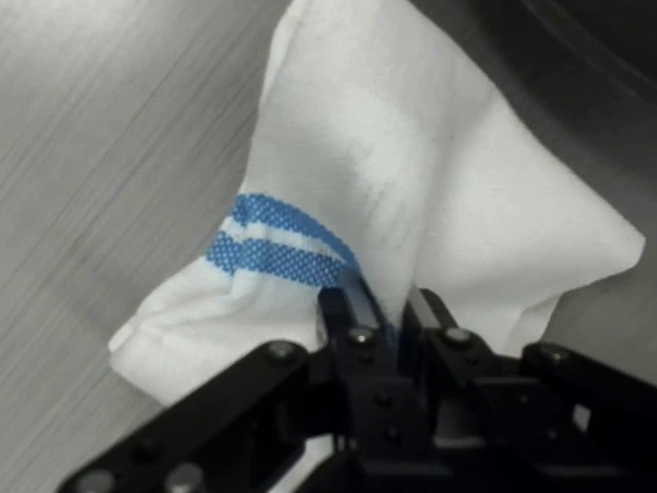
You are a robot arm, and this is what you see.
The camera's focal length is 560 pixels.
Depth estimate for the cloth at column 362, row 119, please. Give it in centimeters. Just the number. 15.5
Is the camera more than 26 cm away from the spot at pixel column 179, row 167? No
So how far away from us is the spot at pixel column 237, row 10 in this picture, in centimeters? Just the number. 19.5
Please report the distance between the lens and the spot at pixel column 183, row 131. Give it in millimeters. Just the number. 202
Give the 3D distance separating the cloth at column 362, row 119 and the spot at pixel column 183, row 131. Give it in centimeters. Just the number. 7.9
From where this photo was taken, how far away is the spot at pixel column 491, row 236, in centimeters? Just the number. 17.4
